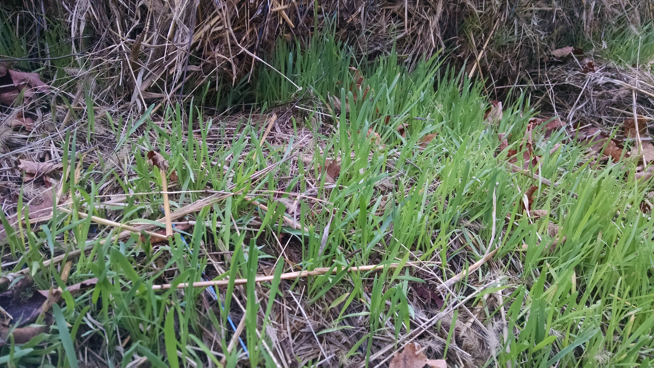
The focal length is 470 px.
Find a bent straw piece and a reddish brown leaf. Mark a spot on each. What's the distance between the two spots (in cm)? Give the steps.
Bent straw piece: at (270, 278), depth ≈ 57.1 cm
Reddish brown leaf: at (38, 166), depth ≈ 70.5 cm
Offset across the image ≈ 39.2 cm
Depth offset = 70.5 − 57.1 = 13.4 cm
Total distance = √(offset across the image² + depth offset²) = √(39.2² + 13.4²) = 41.4 cm
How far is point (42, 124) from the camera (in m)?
0.795
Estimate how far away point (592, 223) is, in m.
0.716
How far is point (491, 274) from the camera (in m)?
0.669
